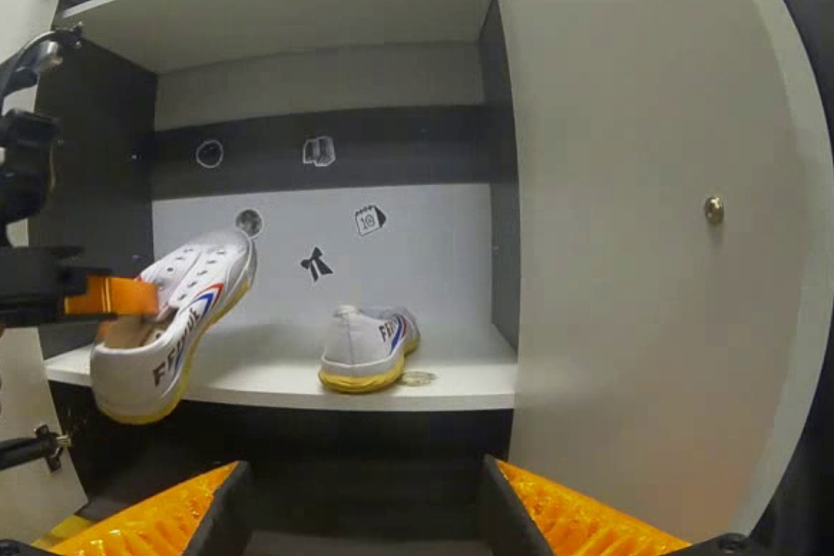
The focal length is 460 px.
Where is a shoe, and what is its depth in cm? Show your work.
Location: (370, 343)
Edges: (326, 341), (406, 356)
Size in pixels = sqrt((406 - 326)^2 + (356 - 341)^2) = 81 px
Real size ≈ 6.6 cm
Depth = focal length * real size / size in pixels = 460 * 6.6 / 81 = 37.5 cm
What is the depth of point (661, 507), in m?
0.114
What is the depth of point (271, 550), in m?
0.359
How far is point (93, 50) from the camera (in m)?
0.442
